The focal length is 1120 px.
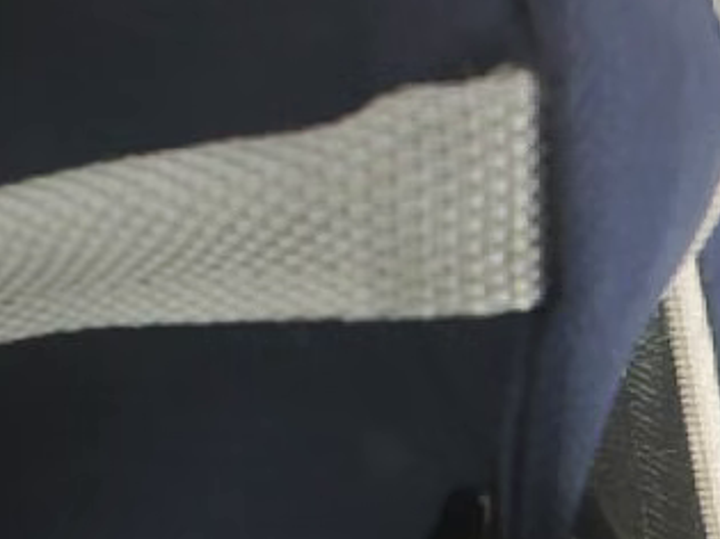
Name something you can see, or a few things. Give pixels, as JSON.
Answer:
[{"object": "grey strap", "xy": [190, 234]}]

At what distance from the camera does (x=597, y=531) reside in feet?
0.336

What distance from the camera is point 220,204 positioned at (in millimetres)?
95

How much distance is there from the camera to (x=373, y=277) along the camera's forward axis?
0.300 ft

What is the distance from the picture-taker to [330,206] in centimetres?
9.1

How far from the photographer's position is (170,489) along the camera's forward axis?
138 mm

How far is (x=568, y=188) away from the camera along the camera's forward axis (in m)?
0.087

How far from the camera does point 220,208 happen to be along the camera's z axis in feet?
0.311

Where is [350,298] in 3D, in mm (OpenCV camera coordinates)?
(-1, 2, 93)

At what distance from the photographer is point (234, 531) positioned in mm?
135
